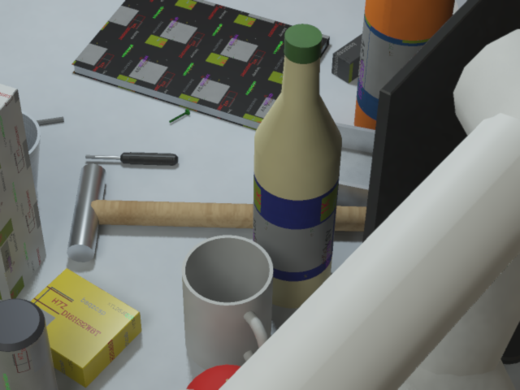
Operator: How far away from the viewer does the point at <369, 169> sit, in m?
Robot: 1.30
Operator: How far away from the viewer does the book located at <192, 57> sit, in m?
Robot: 1.40
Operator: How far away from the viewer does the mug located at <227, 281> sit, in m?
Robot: 1.14
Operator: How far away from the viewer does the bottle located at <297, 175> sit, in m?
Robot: 1.04
